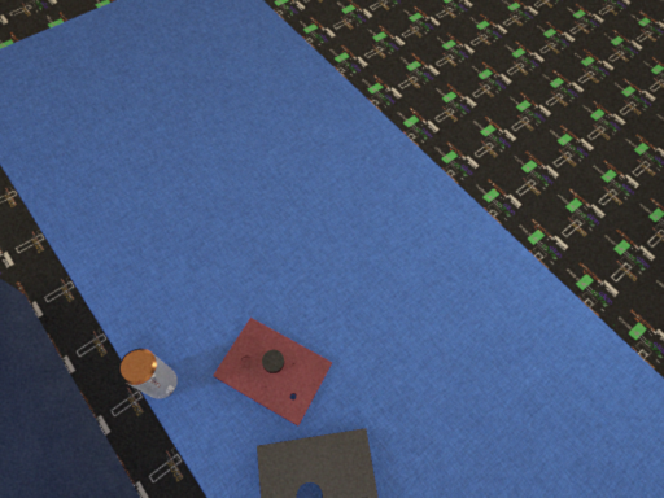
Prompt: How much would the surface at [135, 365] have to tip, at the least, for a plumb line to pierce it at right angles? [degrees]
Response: Around 0 degrees.

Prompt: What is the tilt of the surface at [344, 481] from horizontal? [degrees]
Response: Around 0 degrees.

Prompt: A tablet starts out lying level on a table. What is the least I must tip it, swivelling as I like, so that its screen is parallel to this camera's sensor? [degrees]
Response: Around 26 degrees.

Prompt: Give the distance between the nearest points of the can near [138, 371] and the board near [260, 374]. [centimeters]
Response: Around 6.0 centimeters.

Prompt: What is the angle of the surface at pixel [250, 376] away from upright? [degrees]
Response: Around 90 degrees.

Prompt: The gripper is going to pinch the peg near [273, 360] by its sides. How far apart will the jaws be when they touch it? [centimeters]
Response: Around 3.7 centimeters.

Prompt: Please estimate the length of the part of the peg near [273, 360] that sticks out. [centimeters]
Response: Around 1.7 centimeters.

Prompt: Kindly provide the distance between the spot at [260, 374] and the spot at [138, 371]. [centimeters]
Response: Around 20.4 centimeters.

